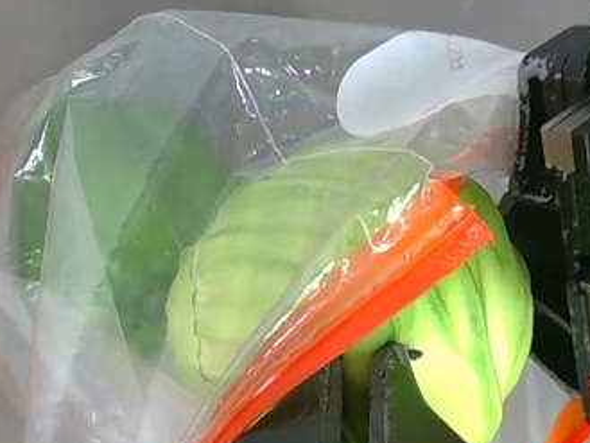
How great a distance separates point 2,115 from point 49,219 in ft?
0.15

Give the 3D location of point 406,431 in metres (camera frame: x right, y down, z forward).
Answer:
(0.015, 0.029, 0.093)

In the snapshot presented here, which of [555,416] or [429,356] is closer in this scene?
[429,356]

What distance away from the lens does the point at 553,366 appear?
20.0 cm

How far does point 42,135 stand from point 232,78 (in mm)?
80

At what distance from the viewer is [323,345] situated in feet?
0.41

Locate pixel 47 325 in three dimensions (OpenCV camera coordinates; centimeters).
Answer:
(-9.7, 4.1, 28.3)

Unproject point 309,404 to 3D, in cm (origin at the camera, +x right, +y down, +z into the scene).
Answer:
(0.2, 2.8, 10.6)

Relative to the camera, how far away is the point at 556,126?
133 millimetres

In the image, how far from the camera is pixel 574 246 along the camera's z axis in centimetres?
15.6

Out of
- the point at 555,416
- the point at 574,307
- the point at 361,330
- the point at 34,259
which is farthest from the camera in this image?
the point at 555,416

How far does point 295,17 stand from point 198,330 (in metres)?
0.20

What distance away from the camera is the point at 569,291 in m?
0.16

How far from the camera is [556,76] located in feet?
0.48

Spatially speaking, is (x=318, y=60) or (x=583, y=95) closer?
(x=583, y=95)

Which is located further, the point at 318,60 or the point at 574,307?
the point at 318,60

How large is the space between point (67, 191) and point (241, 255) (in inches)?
6.42

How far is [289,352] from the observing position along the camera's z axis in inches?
4.98

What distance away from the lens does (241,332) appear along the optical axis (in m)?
0.14

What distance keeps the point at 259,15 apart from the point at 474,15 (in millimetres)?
100

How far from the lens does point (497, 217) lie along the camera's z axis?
0.530 feet

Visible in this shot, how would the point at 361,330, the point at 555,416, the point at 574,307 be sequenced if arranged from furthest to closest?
the point at 555,416
the point at 574,307
the point at 361,330

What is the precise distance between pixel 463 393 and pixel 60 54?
0.23 meters
